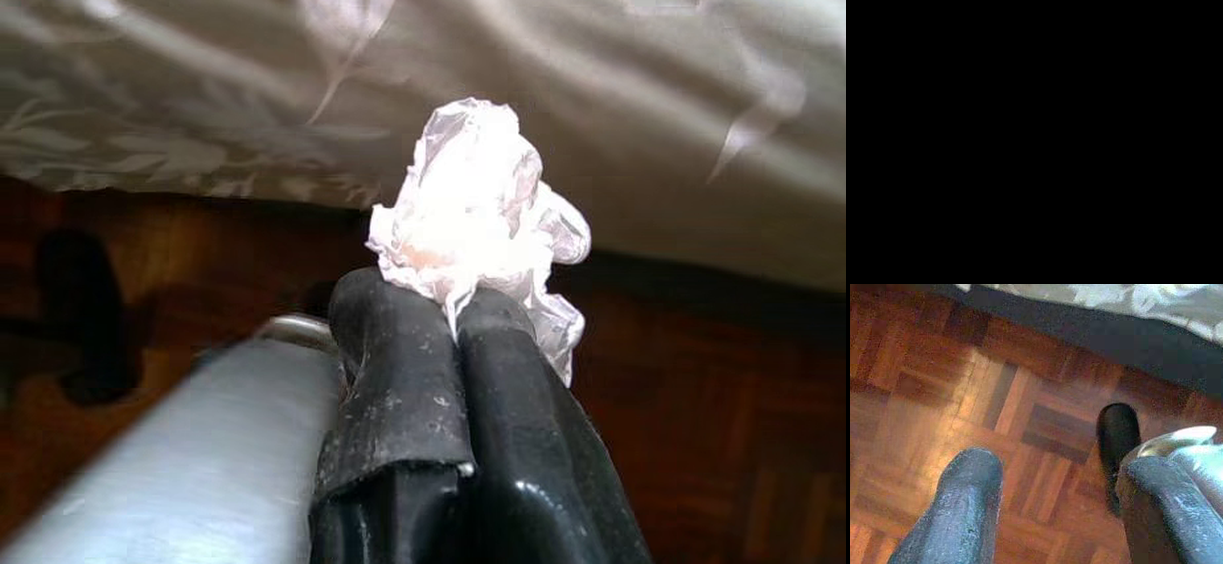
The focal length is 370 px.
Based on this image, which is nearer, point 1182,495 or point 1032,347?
point 1182,495

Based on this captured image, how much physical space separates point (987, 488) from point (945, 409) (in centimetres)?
60.8

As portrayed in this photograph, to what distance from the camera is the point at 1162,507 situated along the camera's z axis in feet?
0.232

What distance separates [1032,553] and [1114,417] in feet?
0.937

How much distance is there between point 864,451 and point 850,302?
10.47 inches

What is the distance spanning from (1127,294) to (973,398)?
386 mm

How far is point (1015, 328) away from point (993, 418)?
161mm

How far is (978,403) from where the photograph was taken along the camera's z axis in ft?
2.147

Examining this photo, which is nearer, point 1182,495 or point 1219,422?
point 1182,495

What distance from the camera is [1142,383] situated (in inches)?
25.00

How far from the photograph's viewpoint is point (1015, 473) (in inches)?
25.72

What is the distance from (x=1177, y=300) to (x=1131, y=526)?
0.898 ft

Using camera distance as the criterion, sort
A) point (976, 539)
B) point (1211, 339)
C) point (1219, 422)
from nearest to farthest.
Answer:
1. point (976, 539)
2. point (1211, 339)
3. point (1219, 422)

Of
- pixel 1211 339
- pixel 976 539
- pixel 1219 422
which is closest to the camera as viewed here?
pixel 976 539

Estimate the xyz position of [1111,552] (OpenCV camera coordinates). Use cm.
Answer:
(13.6, 23.4, 65.0)

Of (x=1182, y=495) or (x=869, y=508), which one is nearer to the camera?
(x=1182, y=495)

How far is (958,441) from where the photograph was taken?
65.8cm

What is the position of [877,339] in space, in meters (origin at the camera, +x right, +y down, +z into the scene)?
(-0.283, -0.151, 0.662)

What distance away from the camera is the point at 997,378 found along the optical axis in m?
0.652

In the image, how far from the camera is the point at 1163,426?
2.085 feet

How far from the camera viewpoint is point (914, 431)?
26.01 inches

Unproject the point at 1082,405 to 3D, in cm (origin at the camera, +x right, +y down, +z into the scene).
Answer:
(7.9, -3.1, 64.5)

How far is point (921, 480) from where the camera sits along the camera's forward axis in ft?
2.171
